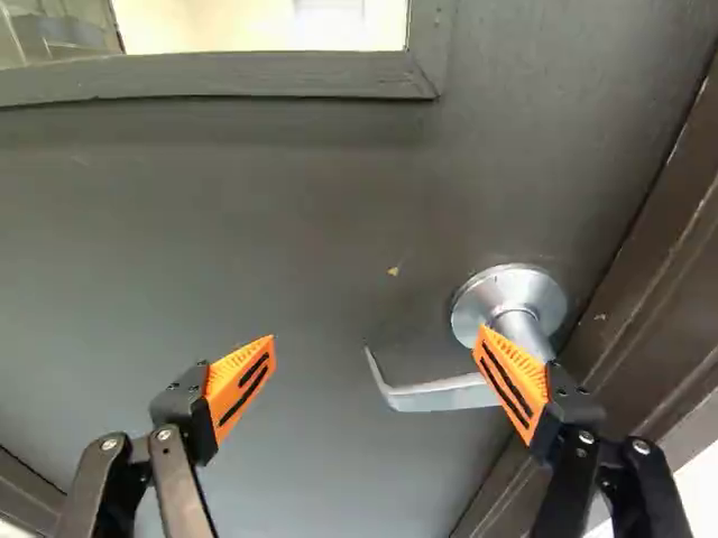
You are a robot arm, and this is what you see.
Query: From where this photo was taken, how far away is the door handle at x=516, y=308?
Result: The door handle at x=516, y=308 lies at roughly 19.8 cm from the camera.
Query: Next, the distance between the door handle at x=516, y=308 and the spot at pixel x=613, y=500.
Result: The 3D distance between the door handle at x=516, y=308 and the spot at pixel x=613, y=500 comes to 11.9 cm.
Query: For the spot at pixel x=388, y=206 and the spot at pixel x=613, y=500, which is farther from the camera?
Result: Comparing the spot at pixel x=388, y=206 with the spot at pixel x=613, y=500, the object at greater depth is the spot at pixel x=388, y=206.
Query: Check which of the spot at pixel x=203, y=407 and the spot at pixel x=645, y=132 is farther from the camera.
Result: Of the pair the spot at pixel x=203, y=407 and the spot at pixel x=645, y=132, the one farther out is the spot at pixel x=645, y=132.
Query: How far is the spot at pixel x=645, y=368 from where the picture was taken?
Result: Relative to the camera, the spot at pixel x=645, y=368 sits at a depth of 16.1 cm.
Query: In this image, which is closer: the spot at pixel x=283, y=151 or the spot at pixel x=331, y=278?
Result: Checking the spot at pixel x=283, y=151 against the spot at pixel x=331, y=278, the one with less depth is the spot at pixel x=283, y=151.
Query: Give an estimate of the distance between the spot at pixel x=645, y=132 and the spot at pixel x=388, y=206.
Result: The segment joining the spot at pixel x=645, y=132 and the spot at pixel x=388, y=206 has a length of 15.3 cm.
